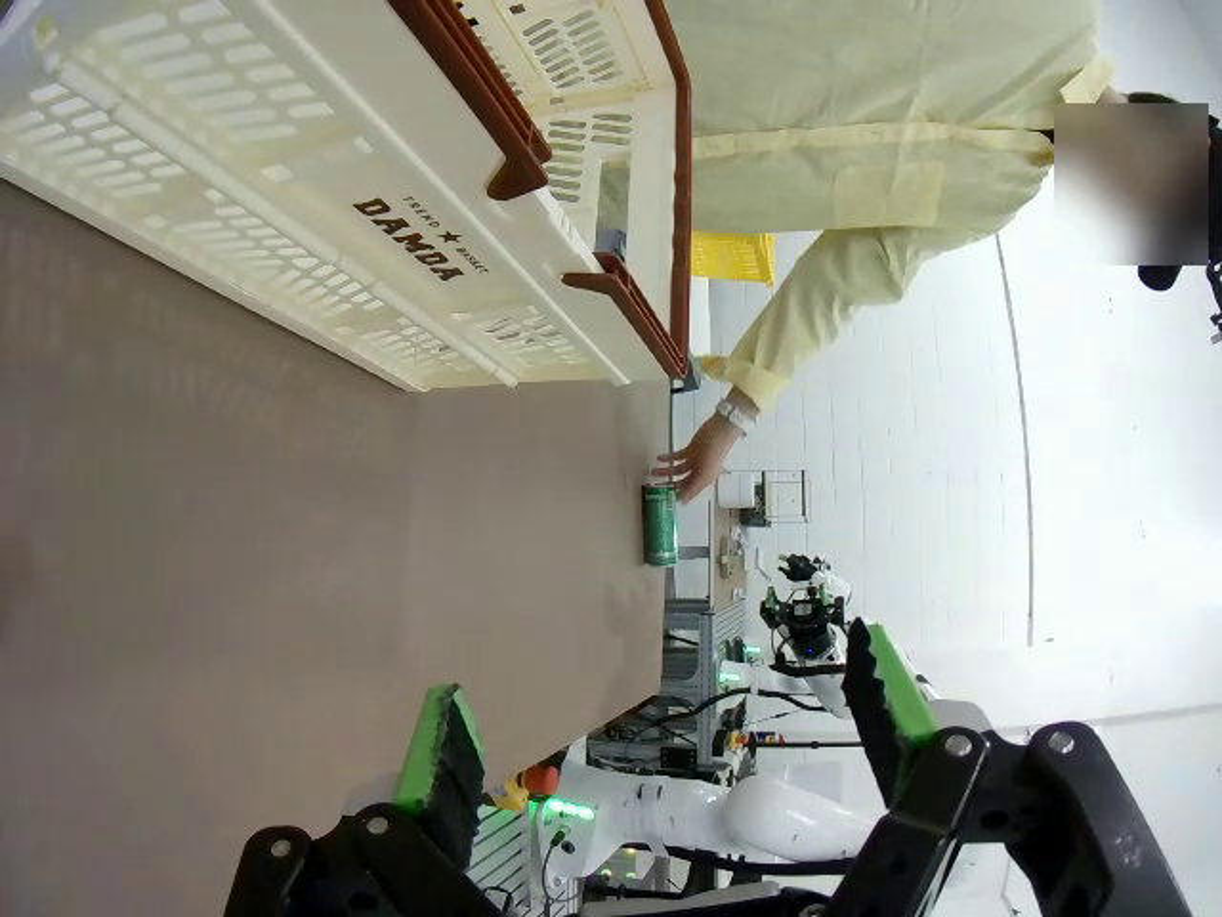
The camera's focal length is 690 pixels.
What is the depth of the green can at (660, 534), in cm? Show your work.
True size ≈ 13.0 cm
Endpoints: (658, 485), (662, 565)
Size in the image = √((662 - 658)² + (565 - 485)²) = 80 px
Distance = focal length · true size / size in the image = 690 · 13.0 / 80 = 112.1 cm
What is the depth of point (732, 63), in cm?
71.4
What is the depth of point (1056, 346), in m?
3.701
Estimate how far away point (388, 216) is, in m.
0.247
